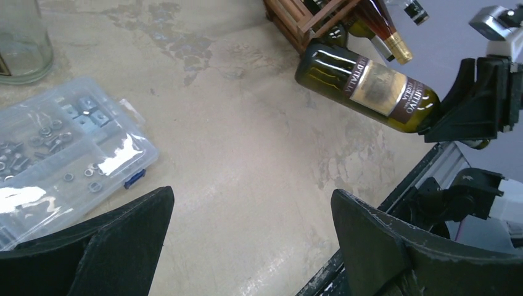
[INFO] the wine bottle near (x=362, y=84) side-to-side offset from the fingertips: right by 13.9 centimeters
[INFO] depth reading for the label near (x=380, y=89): 35.9 centimeters
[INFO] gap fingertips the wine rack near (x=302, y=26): 29.7 centimeters
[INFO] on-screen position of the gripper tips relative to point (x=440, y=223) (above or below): above
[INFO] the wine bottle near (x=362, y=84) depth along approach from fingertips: 22.5 centimeters
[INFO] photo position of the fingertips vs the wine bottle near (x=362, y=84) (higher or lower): lower
